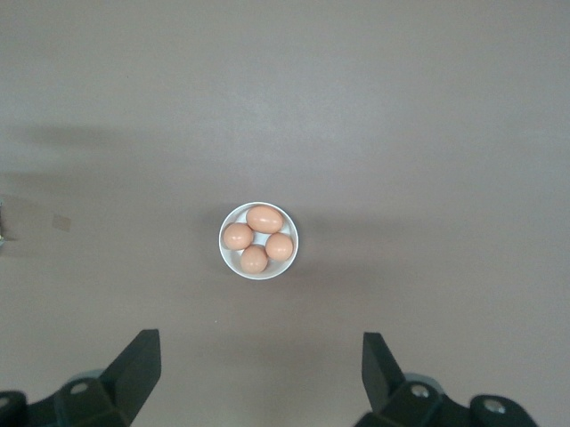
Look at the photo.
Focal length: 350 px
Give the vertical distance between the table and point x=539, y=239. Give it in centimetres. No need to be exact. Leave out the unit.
0
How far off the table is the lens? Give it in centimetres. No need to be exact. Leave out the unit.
55
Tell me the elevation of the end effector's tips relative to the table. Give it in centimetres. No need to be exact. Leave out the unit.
40
